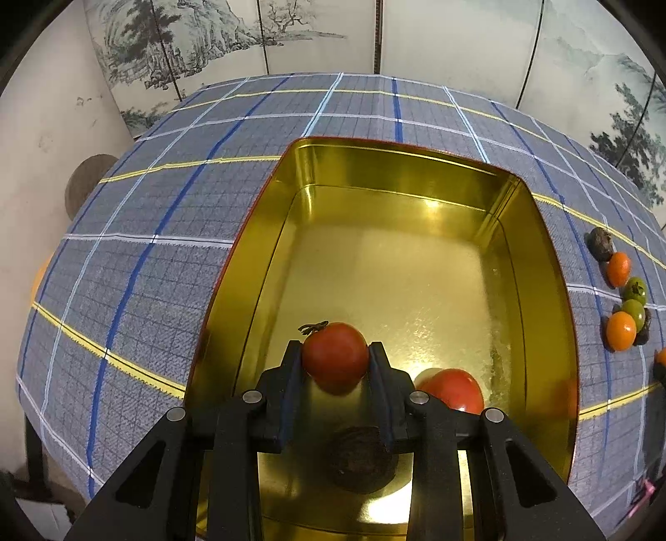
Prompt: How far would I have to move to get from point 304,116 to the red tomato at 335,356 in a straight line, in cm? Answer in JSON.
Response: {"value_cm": 29.6}

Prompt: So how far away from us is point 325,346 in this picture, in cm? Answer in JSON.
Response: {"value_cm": 10.4}

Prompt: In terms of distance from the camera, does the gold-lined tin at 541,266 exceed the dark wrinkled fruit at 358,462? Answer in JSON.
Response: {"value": true}

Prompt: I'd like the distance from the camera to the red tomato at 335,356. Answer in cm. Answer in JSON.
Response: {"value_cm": 10.3}

